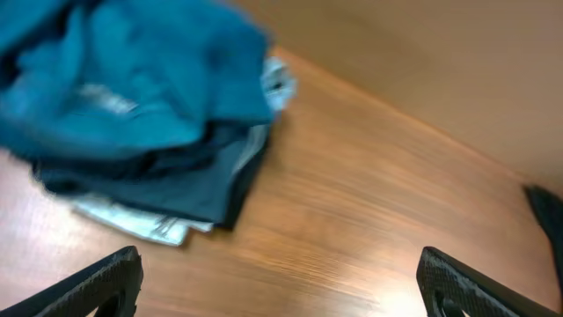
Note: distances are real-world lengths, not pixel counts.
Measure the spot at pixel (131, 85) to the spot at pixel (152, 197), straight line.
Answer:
Between the spot at pixel (131, 85) and the spot at pixel (152, 197), the distance is 10.6 centimeters.
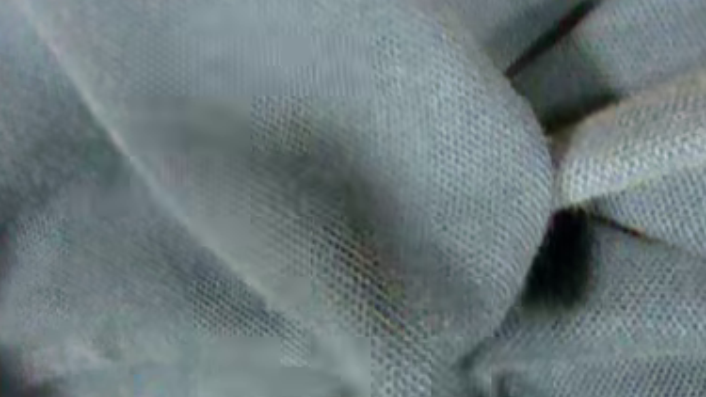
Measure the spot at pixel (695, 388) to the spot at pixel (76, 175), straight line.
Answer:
Between the spot at pixel (695, 388) and the spot at pixel (76, 175), the distance is 14.2 centimeters.
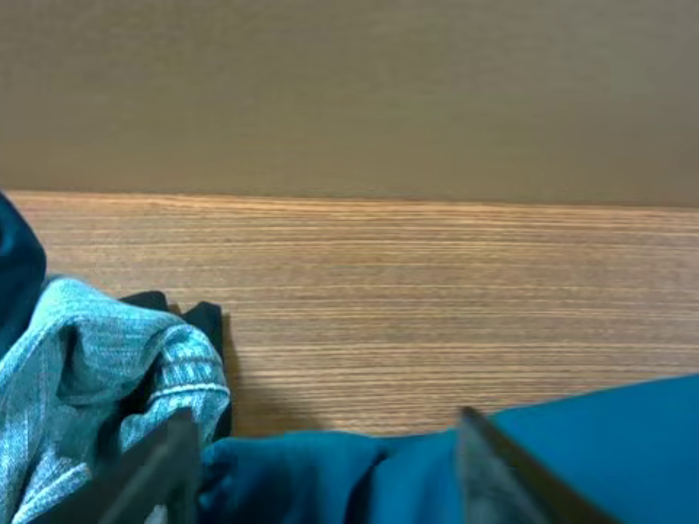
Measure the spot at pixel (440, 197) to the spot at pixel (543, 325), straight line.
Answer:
Between the spot at pixel (440, 197) and the spot at pixel (543, 325), the distance is 9.9 centimeters.
